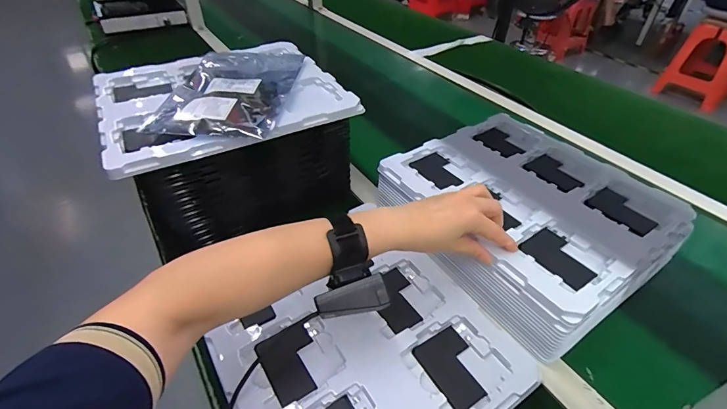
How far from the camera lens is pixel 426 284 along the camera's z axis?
18.61 inches

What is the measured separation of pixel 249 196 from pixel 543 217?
0.39 m

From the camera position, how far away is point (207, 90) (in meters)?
0.52

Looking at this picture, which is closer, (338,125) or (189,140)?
(189,140)

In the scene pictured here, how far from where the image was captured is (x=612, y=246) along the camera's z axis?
1.440 feet

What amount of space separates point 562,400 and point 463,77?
58.0cm

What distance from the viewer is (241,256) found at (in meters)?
0.32

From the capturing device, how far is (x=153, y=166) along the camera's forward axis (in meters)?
0.43

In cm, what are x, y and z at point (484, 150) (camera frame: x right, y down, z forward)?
(18.6, -8.4, 58.5)

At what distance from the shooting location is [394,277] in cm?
48.5

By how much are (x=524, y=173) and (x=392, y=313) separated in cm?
28.0

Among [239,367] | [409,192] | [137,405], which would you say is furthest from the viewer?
[409,192]

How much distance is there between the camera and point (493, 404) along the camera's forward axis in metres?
0.36

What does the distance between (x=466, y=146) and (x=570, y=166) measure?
152 mm

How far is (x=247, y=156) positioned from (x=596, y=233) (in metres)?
0.44

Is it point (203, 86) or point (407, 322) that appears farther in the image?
point (203, 86)

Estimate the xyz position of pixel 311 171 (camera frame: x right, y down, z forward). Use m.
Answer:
(-0.076, -0.049, 0.558)

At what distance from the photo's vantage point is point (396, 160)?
560 millimetres

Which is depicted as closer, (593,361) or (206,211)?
(593,361)

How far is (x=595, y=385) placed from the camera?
0.40 metres

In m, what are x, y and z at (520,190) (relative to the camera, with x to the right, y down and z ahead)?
(0.214, -0.019, 0.515)

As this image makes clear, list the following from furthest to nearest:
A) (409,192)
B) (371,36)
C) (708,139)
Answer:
1. (371,36)
2. (708,139)
3. (409,192)

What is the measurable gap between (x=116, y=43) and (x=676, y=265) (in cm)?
134.3
